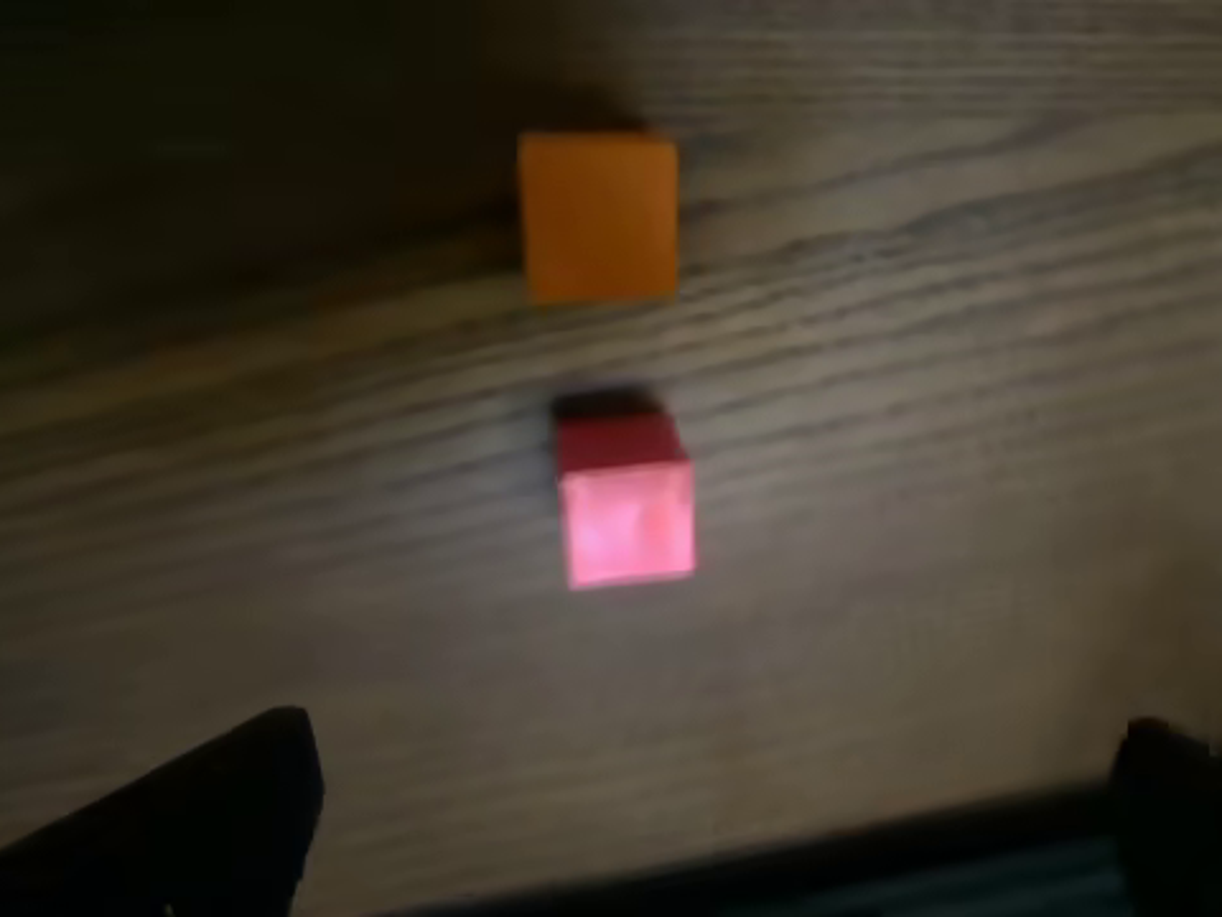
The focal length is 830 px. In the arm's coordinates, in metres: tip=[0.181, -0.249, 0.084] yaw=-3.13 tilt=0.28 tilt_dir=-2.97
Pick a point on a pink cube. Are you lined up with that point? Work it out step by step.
Pink cube: pixel (627, 520)
Spot straight below the gripper: (625, 501)
Offset right in the image: about 0.000 m
Offset up in the image: about -0.004 m
Image right, in the arm's axes = (cos(yaw), sin(yaw)) = (cos(-3.13), sin(-3.13)) = (-1.000, -0.012)
Image up, in the arm's axes = (-sin(yaw), cos(yaw)) = (0.012, -1.000)
Move = offset right * image right + offset up * image up = 0.000 * (-1.000, -0.012) + (-0.004) * (0.012, -1.000) = (0.000, 0.004) m
Goal = tip + move = (0.181, -0.249) + (0.000, 0.004) = (0.181, -0.245) m
Length of the move = sqrt(0.000^2 + 0.004^2) = 0.004 m
Lined up (within 0.02 m)? 0.004 < 0.02, so yes
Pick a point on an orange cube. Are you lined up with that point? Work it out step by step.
Orange cube: pixel (594, 215)
Spot straight below the gripper: (625, 501)
Offset right in the image: about -0.003 m
Offset up in the image: about 0.054 m
Image right, in the arm's axes = (cos(yaw), sin(yaw)) = (cos(-3.13), sin(-3.13)) = (-1.000, -0.012)
Image up, in the arm's axes = (-sin(yaw), cos(yaw)) = (0.012, -1.000)
Move = offset right * image right + offset up * image up = -0.003 * (-1.000, -0.012) + 0.054 * (0.012, -1.000) = (0.004, -0.054) m
Goal = tip + move = (0.181, -0.249) + (0.004, -0.054) = (0.185, -0.303) m
Length of the move = sqrt(0.004^2 + (-0.054)^2) = 0.054 m
Lined up (within 0.02 m)? 0.054 >= 0.02, so no
